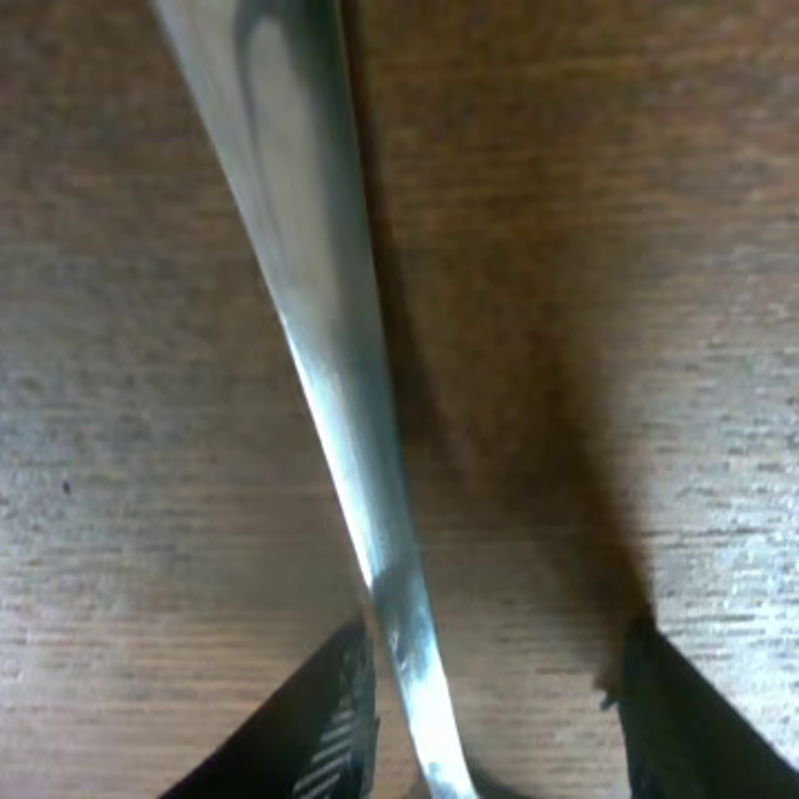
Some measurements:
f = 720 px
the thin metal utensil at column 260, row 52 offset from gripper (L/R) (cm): left by 2.1
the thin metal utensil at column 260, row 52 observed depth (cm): 6.6
